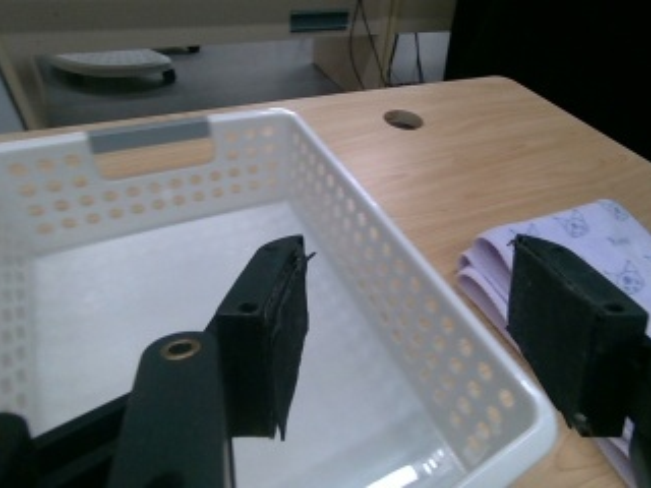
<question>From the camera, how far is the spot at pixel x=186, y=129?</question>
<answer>It's about 0.320 m away.</answer>
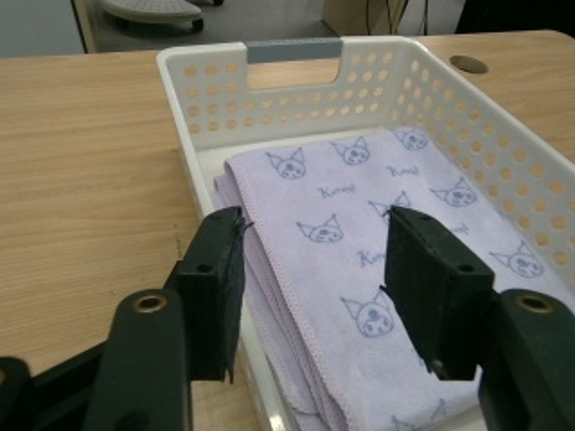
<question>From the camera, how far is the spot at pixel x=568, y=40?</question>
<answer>It's about 0.607 m away.</answer>
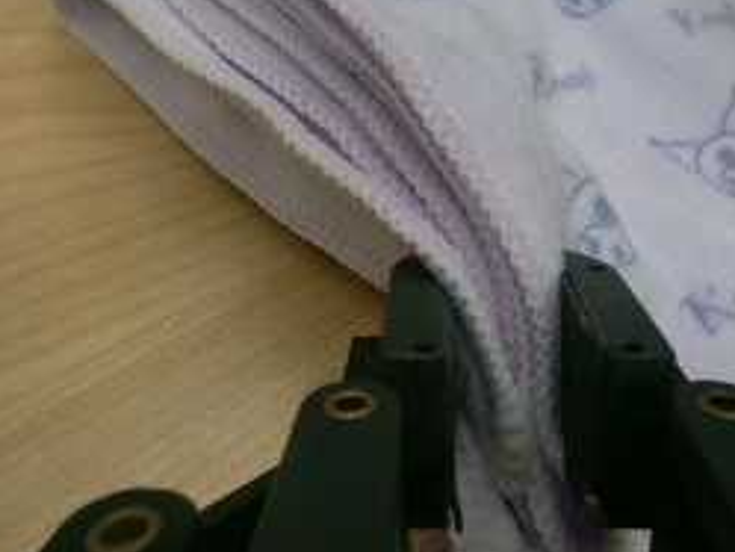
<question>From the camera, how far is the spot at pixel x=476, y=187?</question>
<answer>It's about 0.090 m away.</answer>
